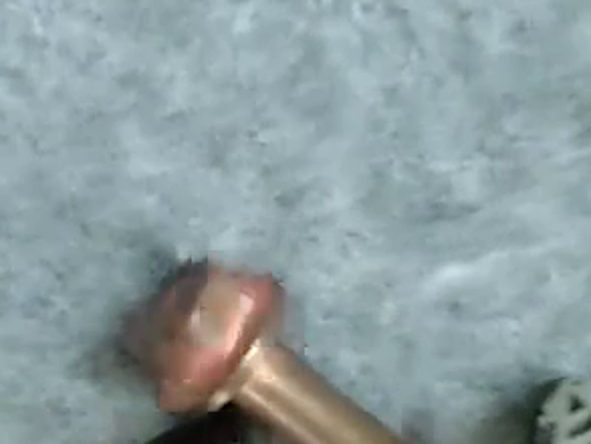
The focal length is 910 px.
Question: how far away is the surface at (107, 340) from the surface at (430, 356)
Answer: Approx. 3.9 cm.

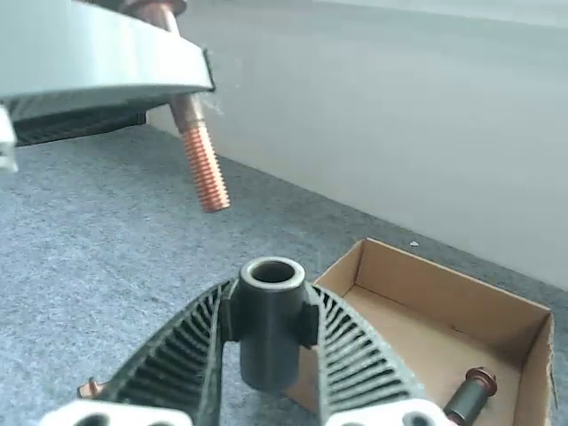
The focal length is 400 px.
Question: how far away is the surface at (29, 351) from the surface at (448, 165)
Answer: Approx. 41.9 cm.

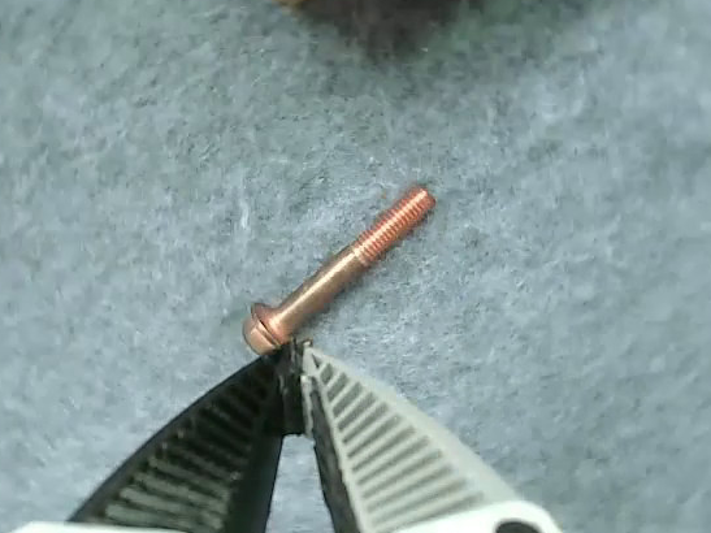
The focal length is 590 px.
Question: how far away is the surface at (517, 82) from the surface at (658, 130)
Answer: Approx. 4.5 cm.

